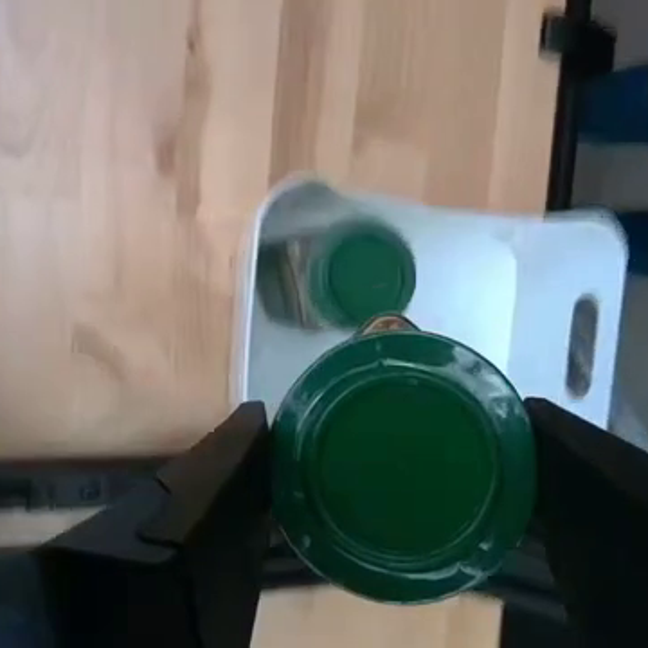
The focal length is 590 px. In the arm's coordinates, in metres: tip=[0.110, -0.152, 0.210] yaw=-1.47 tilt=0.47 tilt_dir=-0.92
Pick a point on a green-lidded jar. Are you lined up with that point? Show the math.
Green-lidded jar: at (400, 465)
Going straight down, the gripper lands at: (388, 431)
Gap right in the picture ≈ -0.007 m (as if seen from straight overhead; perspective puts the point's pixel right of the landing spot)
Gap up in the picture ≈ 0.000 m
Picture right, in the arm's axes = (cos(yaw), sin(yaw)) = (cos(-1.47), sin(-1.47)) = (0.101, -0.995)
Picture up, in the arm's axes = (-sin(yaw), cos(yaw)) = (0.995, 0.101)
Move = gap right · picture right + gap up · picture up = -0.007 · (0.101, -0.995) + 0.000 · (0.995, 0.101) = (-0.001, 0.007) m
New position = tip + move = (0.110, -0.152) + (-0.001, 0.007) = (0.109, -0.145) m
Length of the move = √((-0.001)² + 0.007²) = 0.007 m
Lined up (within 0.02 m)? 0.007 < 0.02, so yes
